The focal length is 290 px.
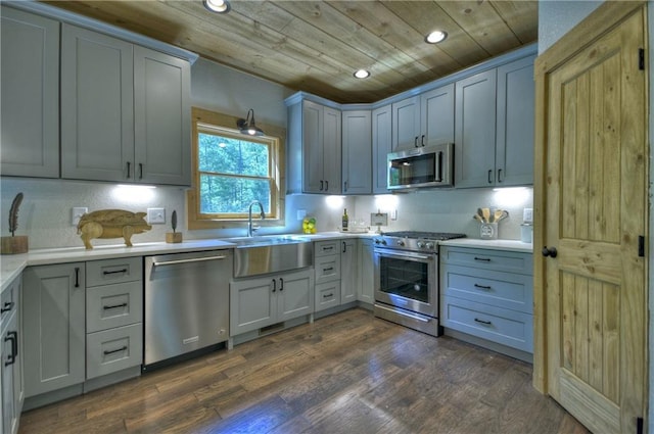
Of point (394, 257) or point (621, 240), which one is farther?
point (394, 257)

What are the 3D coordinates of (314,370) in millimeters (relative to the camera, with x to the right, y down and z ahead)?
(-95, 1135, 2178)

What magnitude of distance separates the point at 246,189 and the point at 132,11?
1.76m

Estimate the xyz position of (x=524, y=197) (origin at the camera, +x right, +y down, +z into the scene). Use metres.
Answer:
(1.85, -0.18, 2.74)

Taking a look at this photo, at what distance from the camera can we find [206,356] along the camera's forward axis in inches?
94.5

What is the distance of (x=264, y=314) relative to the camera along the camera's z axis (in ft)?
8.91

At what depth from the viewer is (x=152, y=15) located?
7.39 ft

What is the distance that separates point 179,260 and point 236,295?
0.58m

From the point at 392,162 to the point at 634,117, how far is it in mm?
2167

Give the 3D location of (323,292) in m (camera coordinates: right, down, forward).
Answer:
(-0.04, 0.82, 3.21)

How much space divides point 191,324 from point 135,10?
240 cm

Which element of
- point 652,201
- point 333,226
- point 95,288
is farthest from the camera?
point 333,226

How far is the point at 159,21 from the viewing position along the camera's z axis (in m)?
2.33

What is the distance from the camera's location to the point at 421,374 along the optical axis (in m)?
2.12

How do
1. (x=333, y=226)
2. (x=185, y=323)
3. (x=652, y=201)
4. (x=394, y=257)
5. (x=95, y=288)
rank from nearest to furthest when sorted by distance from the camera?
(x=652, y=201)
(x=95, y=288)
(x=185, y=323)
(x=394, y=257)
(x=333, y=226)

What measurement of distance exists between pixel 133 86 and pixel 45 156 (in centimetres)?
76

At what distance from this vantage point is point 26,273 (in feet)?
5.49

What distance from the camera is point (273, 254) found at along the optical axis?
272cm

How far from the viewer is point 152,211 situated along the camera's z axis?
8.45ft

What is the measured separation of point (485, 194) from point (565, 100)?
4.56 feet

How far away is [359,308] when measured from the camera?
359cm

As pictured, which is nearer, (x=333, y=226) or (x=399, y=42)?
(x=399, y=42)

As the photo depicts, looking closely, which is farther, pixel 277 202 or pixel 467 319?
pixel 277 202
